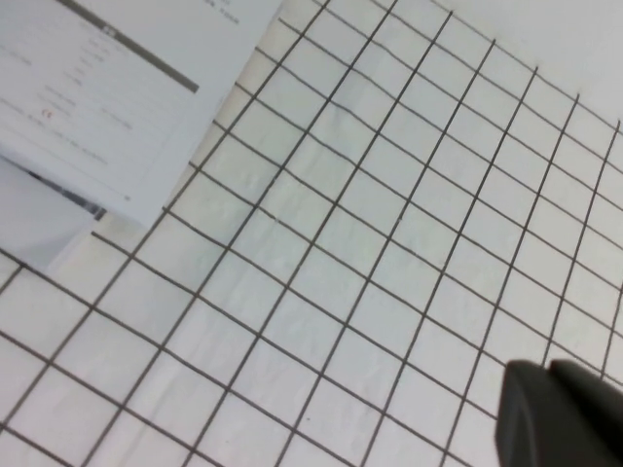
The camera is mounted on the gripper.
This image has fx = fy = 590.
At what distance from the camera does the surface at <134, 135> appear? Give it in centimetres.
39.6

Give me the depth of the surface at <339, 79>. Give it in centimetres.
49.0

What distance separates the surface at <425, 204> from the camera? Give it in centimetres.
47.2

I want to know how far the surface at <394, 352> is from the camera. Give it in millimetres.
415

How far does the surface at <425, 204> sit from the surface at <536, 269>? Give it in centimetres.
10.6

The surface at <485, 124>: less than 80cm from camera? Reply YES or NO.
YES

